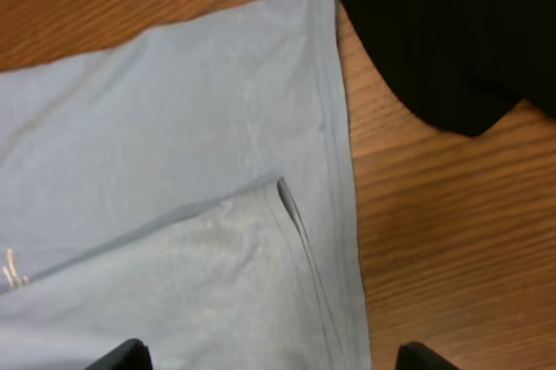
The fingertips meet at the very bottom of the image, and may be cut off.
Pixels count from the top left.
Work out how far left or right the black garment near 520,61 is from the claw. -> Right: 12.9 cm
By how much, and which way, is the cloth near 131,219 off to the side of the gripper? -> Left: 10.1 cm
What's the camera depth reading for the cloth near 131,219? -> 27.9 cm
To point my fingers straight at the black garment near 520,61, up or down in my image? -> Up
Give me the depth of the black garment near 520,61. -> 20.6 cm
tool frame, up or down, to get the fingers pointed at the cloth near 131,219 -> Down
